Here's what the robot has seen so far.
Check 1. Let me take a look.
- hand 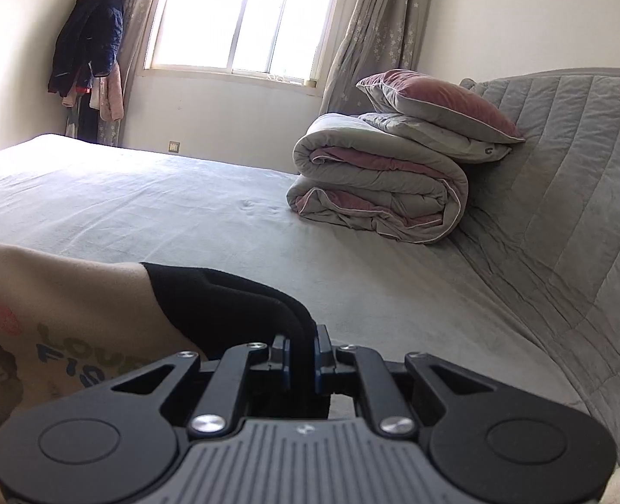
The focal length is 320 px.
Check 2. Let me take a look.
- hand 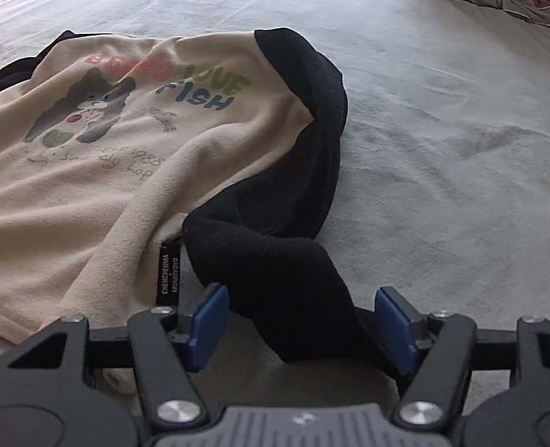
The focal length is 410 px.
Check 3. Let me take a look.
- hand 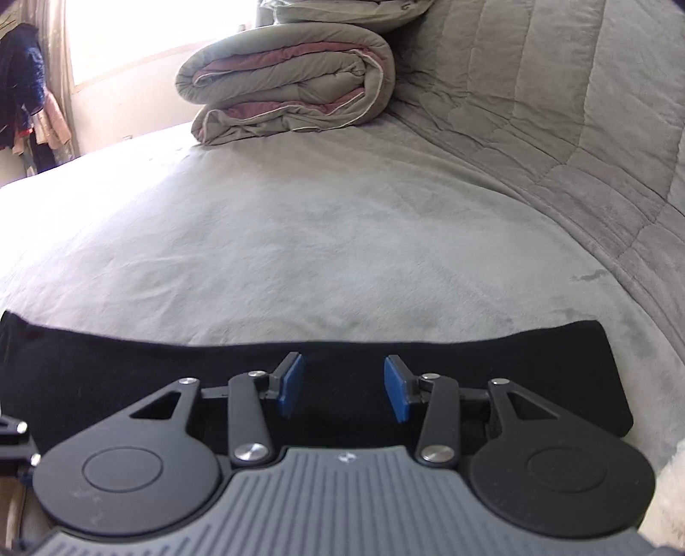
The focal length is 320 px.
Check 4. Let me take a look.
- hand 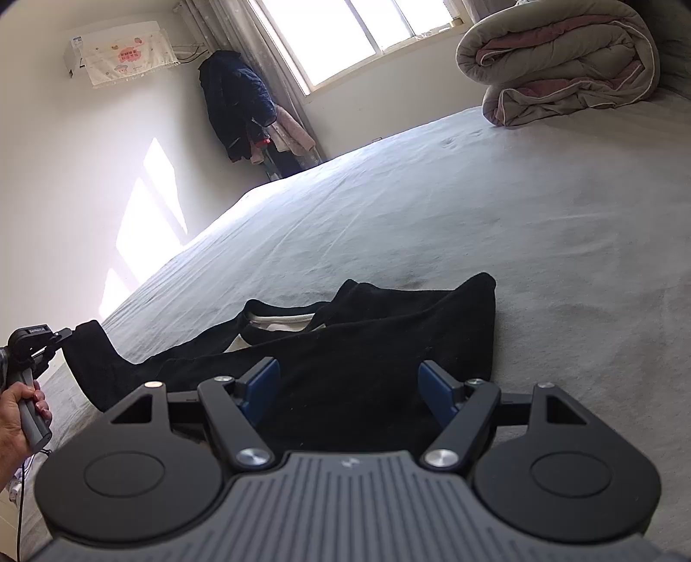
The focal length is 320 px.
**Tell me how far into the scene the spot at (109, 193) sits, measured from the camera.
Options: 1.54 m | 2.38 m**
1.54 m

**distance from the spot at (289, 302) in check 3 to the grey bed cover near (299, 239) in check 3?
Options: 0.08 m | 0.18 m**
0.08 m

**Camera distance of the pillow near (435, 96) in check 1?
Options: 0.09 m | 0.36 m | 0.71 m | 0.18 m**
0.71 m

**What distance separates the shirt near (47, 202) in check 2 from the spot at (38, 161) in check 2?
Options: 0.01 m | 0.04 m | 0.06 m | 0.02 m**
0.06 m

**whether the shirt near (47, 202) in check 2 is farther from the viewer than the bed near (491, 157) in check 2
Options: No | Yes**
No

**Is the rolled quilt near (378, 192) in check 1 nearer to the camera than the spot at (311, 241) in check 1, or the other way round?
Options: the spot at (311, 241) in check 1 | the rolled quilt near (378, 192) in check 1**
the spot at (311, 241) in check 1

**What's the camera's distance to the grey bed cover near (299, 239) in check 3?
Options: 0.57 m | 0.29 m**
0.29 m

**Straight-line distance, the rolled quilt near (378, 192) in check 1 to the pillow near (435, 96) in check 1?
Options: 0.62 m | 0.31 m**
0.31 m

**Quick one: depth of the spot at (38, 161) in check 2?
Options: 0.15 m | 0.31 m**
0.31 m

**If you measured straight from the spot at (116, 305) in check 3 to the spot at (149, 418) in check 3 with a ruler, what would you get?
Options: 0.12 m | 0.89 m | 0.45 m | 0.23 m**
0.23 m

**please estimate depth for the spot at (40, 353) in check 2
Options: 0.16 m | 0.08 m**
0.08 m

